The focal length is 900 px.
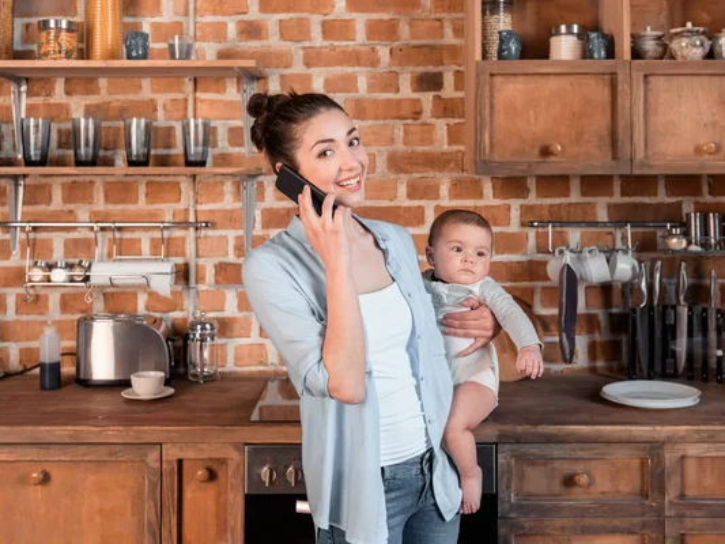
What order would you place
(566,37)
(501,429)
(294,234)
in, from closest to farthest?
1. (294,234)
2. (501,429)
3. (566,37)

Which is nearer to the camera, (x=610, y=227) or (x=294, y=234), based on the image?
(x=294, y=234)

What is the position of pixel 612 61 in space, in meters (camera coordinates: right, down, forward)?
(0.68, -0.57, 2.46)

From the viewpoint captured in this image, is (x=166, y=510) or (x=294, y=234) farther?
(x=166, y=510)

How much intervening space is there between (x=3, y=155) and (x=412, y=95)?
1272 millimetres

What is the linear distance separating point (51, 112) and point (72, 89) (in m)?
0.10

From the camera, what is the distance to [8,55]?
2.70m

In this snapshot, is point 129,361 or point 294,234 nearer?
point 294,234

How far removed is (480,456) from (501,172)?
81cm

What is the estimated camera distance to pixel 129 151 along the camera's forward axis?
2.56 m

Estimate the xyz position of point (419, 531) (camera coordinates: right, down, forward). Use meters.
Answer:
(0.11, 0.51, 1.78)

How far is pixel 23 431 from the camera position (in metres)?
2.14

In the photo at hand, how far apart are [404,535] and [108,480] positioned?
0.78 m

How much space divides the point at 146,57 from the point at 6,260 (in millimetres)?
784

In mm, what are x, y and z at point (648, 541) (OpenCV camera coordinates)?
(683, 646, 2151)

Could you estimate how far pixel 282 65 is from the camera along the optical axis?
2756 mm

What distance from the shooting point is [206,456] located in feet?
6.99

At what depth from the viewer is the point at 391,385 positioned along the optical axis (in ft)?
5.55

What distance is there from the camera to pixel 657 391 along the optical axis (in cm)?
244

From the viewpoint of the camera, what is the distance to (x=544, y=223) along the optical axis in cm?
276

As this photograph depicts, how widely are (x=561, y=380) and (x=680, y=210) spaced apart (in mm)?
657

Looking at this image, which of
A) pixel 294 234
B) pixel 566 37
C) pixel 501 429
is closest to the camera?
pixel 294 234

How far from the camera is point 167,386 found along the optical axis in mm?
2569
